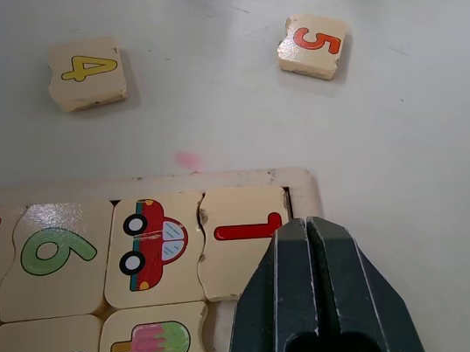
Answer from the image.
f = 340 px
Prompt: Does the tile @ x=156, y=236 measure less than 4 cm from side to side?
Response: yes

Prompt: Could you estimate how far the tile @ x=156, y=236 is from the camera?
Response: 4.1 in or so.

